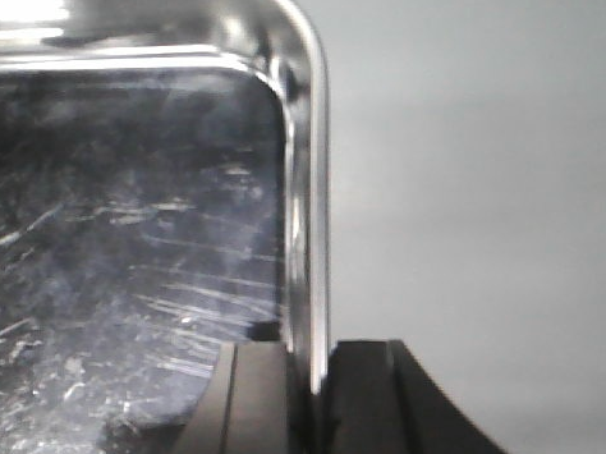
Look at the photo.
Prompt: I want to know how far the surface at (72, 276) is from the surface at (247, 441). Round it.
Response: 8 centimeters

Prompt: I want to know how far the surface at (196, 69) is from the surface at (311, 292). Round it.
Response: 7 centimeters

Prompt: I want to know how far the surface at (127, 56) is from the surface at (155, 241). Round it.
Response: 5 centimeters

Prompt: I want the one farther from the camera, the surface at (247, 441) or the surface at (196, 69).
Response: the surface at (196, 69)

